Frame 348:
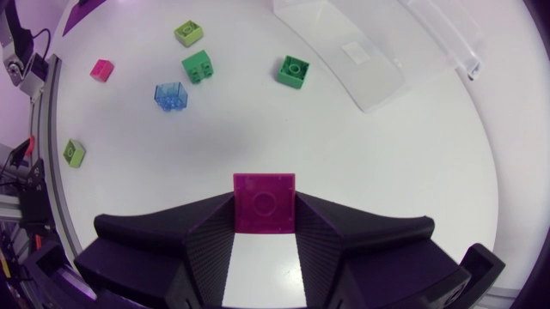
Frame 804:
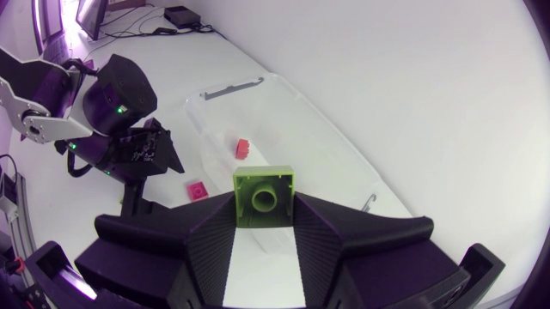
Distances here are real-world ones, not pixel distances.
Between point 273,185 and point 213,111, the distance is 9.8 inches.
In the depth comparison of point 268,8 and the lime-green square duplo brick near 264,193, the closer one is the lime-green square duplo brick near 264,193.
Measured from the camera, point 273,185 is 3.8 inches away.
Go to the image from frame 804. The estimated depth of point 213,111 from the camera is 12.4 inches.
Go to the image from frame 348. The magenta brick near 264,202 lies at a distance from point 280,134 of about 5.3 inches.
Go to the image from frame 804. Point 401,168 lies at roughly 19.0 inches from the camera.
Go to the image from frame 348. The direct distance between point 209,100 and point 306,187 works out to 6.0 inches.
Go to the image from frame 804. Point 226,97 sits 12.4 inches from the camera.
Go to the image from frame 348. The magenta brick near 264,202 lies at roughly 3.8 inches from the camera.
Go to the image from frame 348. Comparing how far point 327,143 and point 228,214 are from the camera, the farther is point 327,143.
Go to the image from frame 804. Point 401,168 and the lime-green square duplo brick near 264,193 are 22.1 inches apart.
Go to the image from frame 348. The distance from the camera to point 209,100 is 8.9 inches.
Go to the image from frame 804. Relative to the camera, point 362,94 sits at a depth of 19.2 inches.
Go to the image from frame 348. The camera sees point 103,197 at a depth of 7.3 inches.
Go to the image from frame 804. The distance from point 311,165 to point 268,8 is 21.5 inches.
